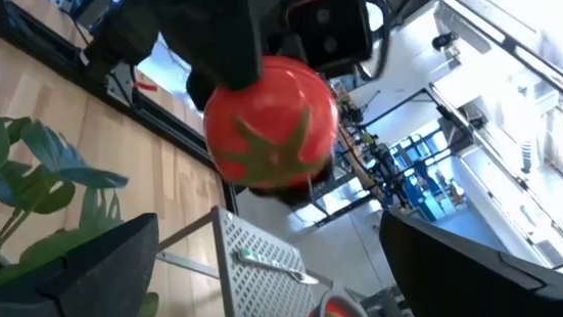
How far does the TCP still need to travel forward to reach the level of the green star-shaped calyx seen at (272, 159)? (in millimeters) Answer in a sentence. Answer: To be level with the green star-shaped calyx seen at (272, 159), the gripper must still advance 18 millimeters.
